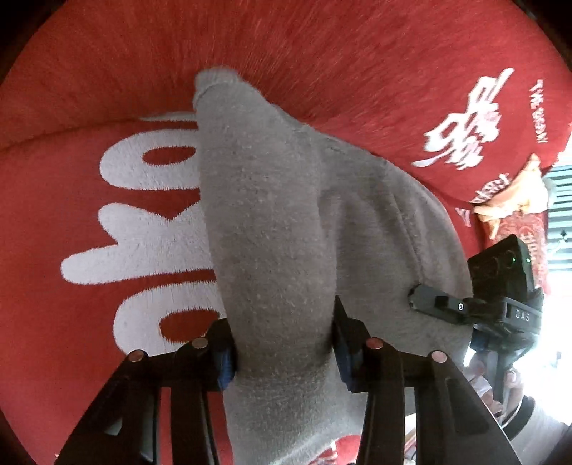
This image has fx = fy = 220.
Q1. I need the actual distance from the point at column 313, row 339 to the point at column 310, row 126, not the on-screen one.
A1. 167 millimeters

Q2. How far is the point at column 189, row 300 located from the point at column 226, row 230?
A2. 90 millimeters

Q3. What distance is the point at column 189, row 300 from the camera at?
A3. 150 millimeters

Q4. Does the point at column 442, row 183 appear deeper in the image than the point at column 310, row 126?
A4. yes

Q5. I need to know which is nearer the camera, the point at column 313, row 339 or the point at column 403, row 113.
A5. the point at column 313, row 339

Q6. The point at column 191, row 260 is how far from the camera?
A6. 157 millimeters

